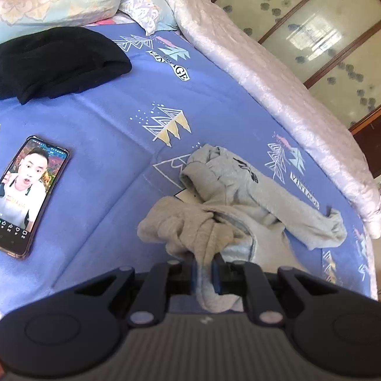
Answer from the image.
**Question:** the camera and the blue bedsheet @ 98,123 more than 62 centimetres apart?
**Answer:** No.

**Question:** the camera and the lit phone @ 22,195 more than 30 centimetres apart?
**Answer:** No.

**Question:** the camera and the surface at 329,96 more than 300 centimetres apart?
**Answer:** No.

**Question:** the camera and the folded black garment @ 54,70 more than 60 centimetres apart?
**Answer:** No.

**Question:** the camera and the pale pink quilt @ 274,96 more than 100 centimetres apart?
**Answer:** No.

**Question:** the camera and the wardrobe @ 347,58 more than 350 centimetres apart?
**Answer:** No.

